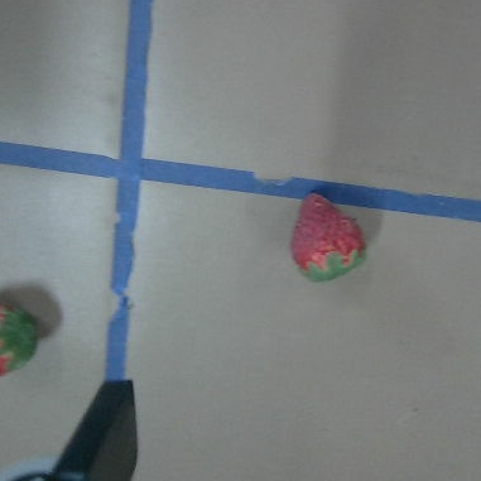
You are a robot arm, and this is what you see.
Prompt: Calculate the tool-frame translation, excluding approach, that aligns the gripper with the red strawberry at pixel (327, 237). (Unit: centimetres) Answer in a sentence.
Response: It's 1.2 cm to the right and 2.7 cm up in the gripper's frame.

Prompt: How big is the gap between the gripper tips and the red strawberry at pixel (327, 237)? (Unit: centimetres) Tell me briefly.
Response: 8.3 cm from the fingertips.

